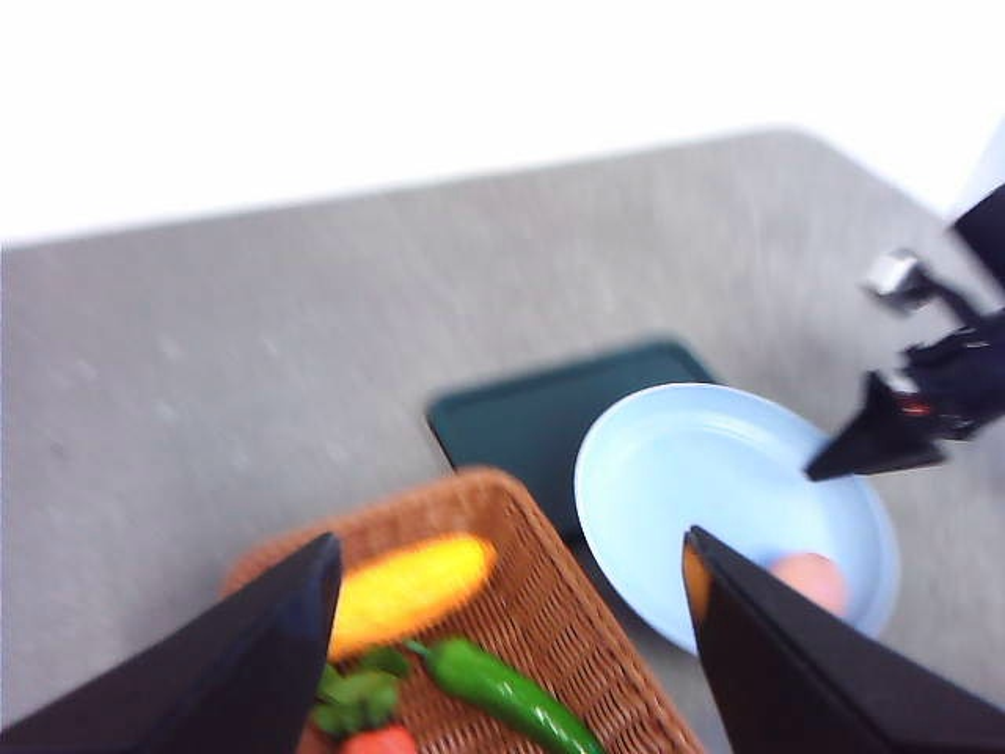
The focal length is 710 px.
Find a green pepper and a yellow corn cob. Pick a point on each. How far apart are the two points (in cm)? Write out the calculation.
Green pepper: at (462, 668), depth ≈ 40.8 cm
Yellow corn cob: at (399, 592), depth ≈ 42.2 cm
Offset in the image plane ≈ 5.4 cm
Depth offset = 42.2 - 40.8 = 1.4 cm
Distance = sqrt(offset in the image plane^2 + depth offset^2) = sqrt(5.4^2 + 1.4^2) = 5.6 cm
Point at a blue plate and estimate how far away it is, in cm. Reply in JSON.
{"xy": [679, 456], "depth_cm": 53.6}
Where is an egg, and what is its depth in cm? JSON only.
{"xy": [811, 574], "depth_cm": 46.9}
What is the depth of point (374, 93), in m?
0.77
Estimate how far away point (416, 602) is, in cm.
42.5
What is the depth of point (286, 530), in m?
0.51
